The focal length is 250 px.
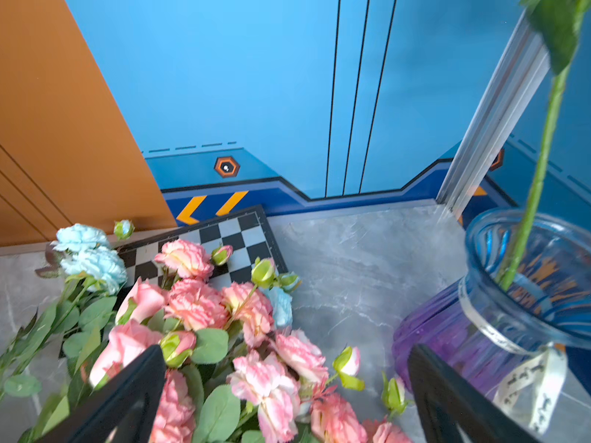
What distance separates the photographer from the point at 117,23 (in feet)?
0.951

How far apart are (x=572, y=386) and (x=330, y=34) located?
20.23 inches

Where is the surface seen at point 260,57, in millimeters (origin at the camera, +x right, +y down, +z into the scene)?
(-48, -213, 338)

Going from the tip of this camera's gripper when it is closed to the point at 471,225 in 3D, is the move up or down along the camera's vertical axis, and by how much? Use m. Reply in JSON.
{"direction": "up", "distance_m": 0.046}

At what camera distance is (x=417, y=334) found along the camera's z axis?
28.0 centimetres

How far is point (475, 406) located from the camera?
0.222ft

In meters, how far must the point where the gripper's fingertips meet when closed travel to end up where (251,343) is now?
0.179

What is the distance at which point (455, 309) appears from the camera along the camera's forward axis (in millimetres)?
227

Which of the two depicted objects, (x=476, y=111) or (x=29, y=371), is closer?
(x=29, y=371)

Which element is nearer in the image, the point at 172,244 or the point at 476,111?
the point at 172,244

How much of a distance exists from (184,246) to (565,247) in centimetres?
38.4

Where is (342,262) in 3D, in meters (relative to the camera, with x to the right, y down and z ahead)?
(0.081, 0.067, 0.441)

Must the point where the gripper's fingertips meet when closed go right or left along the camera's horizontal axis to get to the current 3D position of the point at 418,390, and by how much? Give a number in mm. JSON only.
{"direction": "right", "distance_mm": 48}

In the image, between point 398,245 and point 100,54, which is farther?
point 398,245

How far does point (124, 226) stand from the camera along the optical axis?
0.411 m

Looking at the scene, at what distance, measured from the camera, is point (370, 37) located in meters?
0.341

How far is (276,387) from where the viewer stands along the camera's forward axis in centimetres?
21.8

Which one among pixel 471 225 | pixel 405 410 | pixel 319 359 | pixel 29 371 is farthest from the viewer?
pixel 29 371

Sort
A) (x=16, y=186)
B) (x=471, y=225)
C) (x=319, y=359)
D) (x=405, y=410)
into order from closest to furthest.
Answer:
(x=471, y=225)
(x=319, y=359)
(x=405, y=410)
(x=16, y=186)

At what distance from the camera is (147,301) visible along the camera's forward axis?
0.294 m

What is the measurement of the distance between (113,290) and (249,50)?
1.202 feet

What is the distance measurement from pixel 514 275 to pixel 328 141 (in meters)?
0.314

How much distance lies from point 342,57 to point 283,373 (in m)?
0.377

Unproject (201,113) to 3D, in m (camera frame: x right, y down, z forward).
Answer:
(-0.147, -0.157, 0.378)

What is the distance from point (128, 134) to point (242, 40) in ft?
0.737

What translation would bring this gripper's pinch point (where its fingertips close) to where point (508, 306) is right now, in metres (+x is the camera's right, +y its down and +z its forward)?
(0.137, 0.002, 0.067)

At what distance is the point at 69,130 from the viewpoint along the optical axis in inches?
14.40
